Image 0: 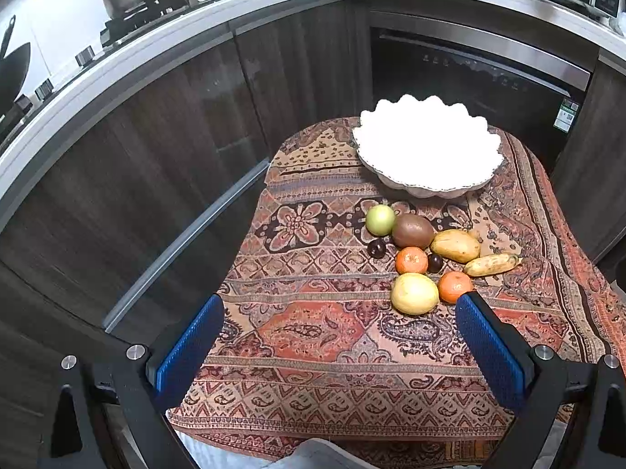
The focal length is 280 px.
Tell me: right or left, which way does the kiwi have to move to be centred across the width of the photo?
Left.

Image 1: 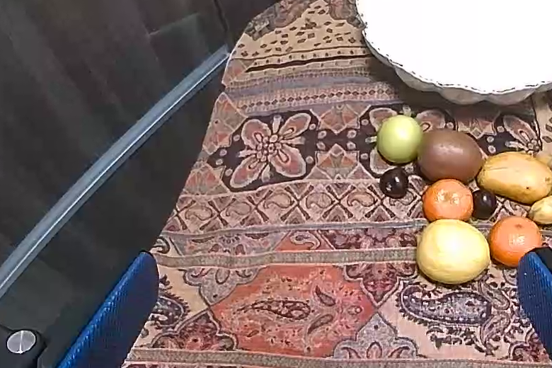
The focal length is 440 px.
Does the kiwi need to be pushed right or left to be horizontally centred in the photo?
Left.

